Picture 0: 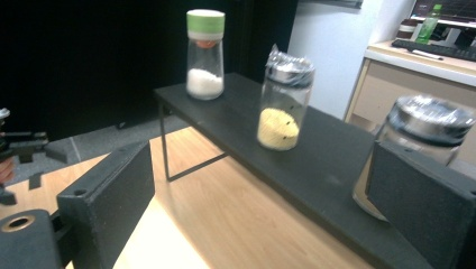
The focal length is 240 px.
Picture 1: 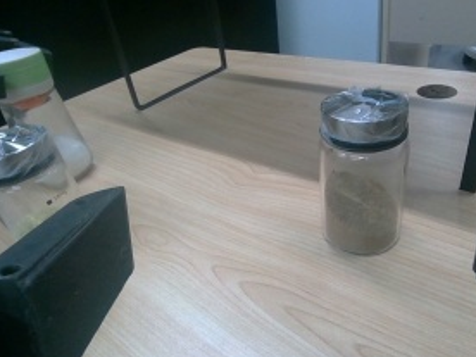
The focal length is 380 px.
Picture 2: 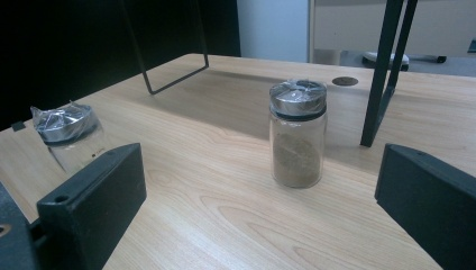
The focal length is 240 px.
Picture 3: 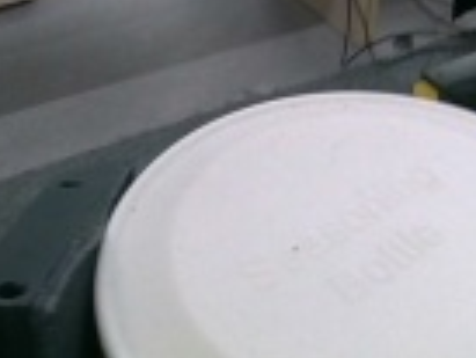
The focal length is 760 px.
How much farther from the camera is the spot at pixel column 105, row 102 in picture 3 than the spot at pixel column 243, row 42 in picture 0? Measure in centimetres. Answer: 36.2 cm
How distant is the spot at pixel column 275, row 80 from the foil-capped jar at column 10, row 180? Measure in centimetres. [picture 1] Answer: 51.5 cm
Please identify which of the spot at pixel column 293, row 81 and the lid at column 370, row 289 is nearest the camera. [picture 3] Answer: The lid at column 370, row 289
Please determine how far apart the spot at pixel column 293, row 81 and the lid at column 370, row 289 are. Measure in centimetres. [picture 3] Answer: 184.9 cm
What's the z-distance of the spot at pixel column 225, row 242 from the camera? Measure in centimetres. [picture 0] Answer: 46.5 cm
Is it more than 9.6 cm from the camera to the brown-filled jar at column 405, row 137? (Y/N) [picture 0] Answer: Y
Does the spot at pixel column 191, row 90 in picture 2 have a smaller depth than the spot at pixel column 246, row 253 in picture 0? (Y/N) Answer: N
